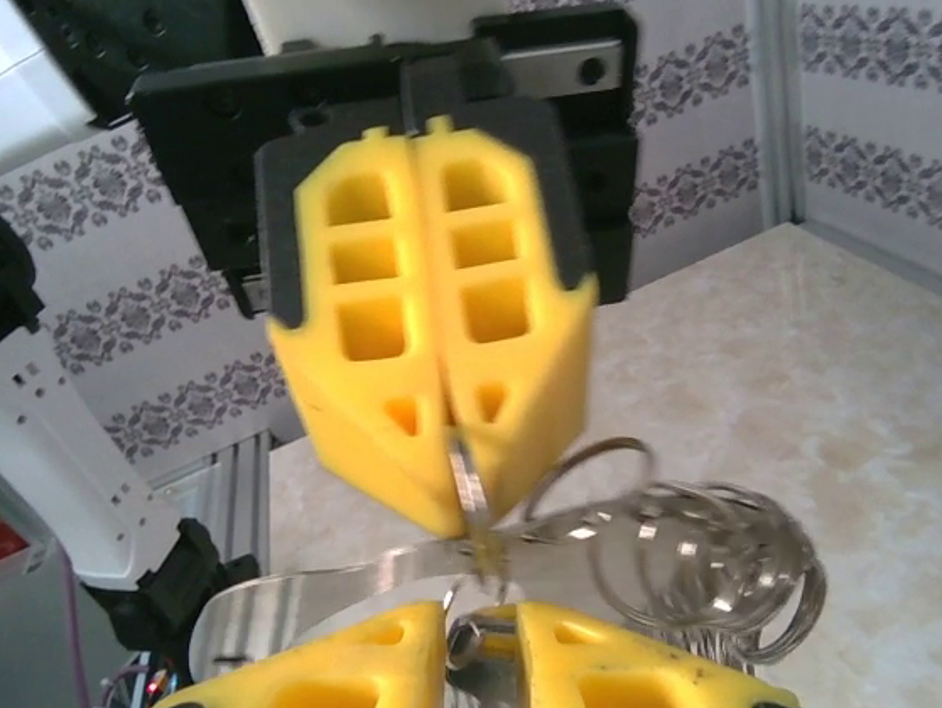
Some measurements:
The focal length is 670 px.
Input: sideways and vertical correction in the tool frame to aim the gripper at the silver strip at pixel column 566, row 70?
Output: right: 19 millimeters, up: 71 millimeters
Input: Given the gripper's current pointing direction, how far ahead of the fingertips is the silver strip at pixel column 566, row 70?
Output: ~87 millimeters
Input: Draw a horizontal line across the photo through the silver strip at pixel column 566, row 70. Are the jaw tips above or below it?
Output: below
